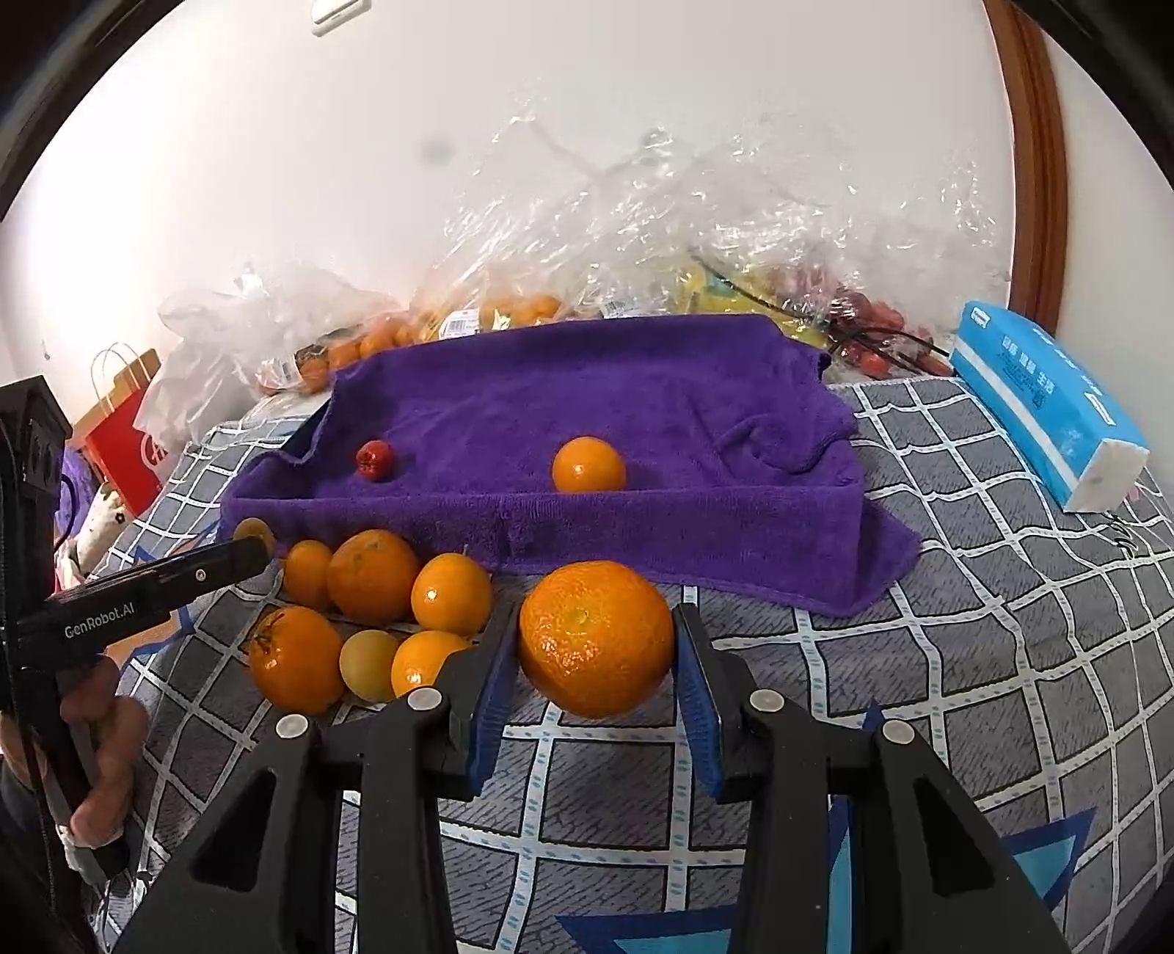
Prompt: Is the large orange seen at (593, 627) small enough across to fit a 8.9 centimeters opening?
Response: yes

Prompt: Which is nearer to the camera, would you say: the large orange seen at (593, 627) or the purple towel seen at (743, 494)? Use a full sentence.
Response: Of the large orange seen at (593, 627) and the purple towel seen at (743, 494), the shallower in depth is the large orange.

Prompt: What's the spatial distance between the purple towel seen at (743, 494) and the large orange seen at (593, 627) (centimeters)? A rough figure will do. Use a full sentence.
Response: In the real scene, the purple towel seen at (743, 494) and the large orange seen at (593, 627) are separated by 8 centimeters, point to point.

